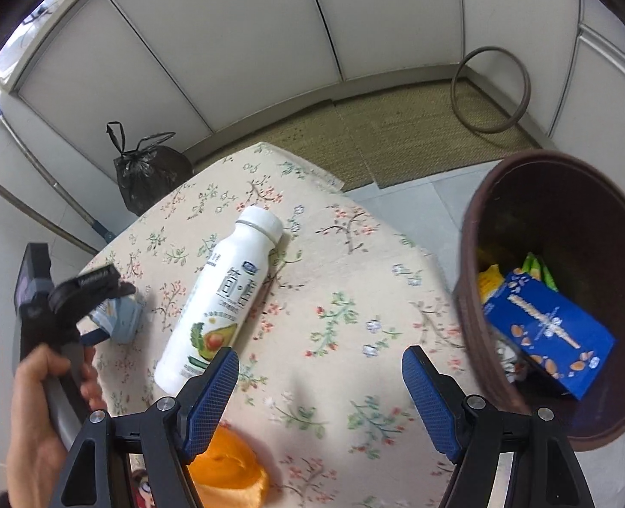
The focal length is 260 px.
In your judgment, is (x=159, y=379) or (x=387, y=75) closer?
(x=159, y=379)

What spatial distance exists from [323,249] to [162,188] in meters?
0.57

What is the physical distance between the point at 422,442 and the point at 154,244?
35.1 cm

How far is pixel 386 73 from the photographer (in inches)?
24.55

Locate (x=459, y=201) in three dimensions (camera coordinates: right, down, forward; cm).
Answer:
(29.8, -11.4, 47.5)

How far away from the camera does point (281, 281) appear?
0.22 metres

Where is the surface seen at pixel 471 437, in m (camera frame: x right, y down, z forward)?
(0.044, 0.050, 0.050)

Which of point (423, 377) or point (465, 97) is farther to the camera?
point (465, 97)

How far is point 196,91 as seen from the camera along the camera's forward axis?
1.847ft

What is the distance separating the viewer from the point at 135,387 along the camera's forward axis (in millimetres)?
219

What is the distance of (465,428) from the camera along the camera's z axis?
0.06 metres

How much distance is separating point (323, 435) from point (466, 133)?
70.4 cm

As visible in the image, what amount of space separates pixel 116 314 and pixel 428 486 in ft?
1.08

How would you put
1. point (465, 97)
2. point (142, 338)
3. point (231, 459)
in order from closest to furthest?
1. point (231, 459)
2. point (142, 338)
3. point (465, 97)

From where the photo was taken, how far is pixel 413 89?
0.67 meters

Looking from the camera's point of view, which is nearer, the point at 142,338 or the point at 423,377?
the point at 423,377

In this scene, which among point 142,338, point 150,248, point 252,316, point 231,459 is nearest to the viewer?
point 231,459

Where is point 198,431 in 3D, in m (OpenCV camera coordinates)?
(-0.037, 0.055, 0.064)

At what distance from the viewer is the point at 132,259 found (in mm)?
300

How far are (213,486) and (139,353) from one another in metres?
0.18

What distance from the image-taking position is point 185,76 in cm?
51.1

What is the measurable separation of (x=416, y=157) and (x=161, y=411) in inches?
24.67

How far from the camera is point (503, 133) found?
511mm
